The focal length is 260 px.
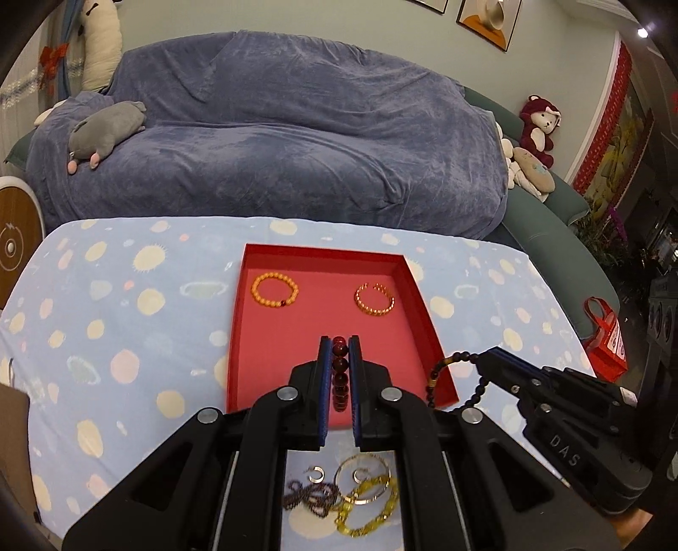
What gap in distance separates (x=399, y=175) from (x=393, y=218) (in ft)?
0.56

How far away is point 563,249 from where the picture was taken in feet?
2.92

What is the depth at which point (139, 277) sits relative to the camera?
0.31 meters

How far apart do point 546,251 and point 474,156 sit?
0.60 meters

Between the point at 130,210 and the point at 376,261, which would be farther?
the point at 130,210

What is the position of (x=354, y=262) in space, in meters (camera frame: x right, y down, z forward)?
(0.023, -0.019, 0.399)

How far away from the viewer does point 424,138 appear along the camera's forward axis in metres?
1.11

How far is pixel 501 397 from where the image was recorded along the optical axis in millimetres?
306

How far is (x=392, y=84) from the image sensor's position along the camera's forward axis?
1097mm

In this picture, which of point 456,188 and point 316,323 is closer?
point 316,323

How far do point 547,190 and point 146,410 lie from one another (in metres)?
2.18

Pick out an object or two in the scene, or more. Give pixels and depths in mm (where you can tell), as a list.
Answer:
- orange bead bracelet (274,289)
- gold bangle (374,299)
- blue-covered sofa (297,140): 894 mm
- thin bangle (362,479)
- dark red bead bracelet (340,369)
- spotted blue cloth (106,339)

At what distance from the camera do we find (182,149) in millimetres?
732

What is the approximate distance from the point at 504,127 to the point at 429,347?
2.01 metres

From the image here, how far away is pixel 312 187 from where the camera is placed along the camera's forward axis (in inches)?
33.23

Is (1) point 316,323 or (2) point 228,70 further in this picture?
(2) point 228,70

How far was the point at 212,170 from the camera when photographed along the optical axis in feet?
2.40

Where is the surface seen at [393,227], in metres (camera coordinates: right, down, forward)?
(0.218, -0.191, 1.019)
